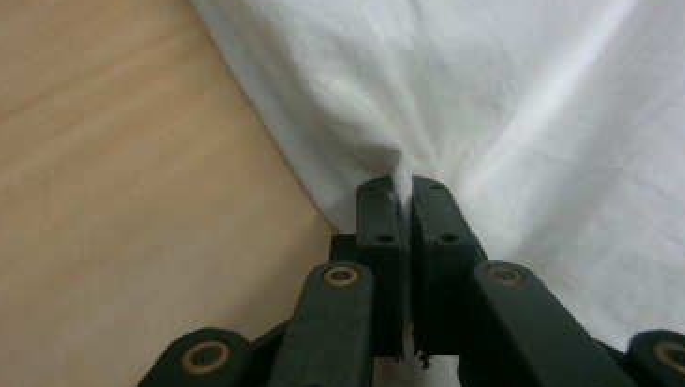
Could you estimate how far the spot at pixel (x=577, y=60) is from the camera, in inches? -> Looks like 5.1 inches.
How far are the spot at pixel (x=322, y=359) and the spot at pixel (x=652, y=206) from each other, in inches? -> 4.9 inches
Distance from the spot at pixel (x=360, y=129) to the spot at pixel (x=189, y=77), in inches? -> About 2.7 inches apart.
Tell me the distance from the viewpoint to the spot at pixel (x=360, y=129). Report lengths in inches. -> It's about 4.0 inches away.
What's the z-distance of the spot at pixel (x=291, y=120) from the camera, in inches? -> Close to 4.4 inches.
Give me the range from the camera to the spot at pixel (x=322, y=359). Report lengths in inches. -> Estimated at 2.1 inches.
